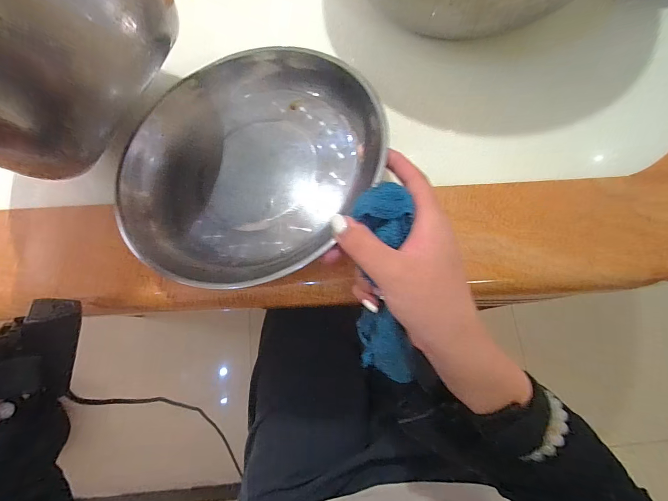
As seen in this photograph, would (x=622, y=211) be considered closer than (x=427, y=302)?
No

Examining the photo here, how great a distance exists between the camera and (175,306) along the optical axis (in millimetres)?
284

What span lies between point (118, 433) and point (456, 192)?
1108mm

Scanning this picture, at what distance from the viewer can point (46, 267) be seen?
11.47 inches

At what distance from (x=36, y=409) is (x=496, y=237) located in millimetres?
364

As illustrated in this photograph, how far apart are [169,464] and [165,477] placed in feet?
0.100

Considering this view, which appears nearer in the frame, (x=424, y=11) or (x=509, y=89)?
(x=424, y=11)

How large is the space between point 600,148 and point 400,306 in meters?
0.267

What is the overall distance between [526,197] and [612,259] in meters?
0.083

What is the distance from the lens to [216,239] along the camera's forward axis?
10.62 inches

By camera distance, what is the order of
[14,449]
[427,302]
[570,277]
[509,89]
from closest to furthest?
[427,302] → [14,449] → [570,277] → [509,89]

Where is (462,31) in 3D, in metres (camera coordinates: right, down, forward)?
(0.114, -0.195, 0.293)

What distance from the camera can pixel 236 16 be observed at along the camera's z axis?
35.8 centimetres

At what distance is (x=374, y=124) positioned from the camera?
25.6 cm

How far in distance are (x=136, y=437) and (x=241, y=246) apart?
3.219ft

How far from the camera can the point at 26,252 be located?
296 mm

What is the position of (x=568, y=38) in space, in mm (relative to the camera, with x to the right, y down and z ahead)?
(250, -226, 351)

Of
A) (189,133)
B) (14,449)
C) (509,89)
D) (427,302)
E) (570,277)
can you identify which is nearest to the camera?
(427,302)

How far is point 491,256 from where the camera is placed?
10.89 inches

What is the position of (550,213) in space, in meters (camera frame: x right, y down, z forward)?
(0.187, -0.032, 0.285)

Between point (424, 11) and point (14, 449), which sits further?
point (424, 11)

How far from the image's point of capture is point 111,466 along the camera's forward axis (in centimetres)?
88.4

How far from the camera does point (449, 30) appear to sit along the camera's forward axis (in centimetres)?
29.4
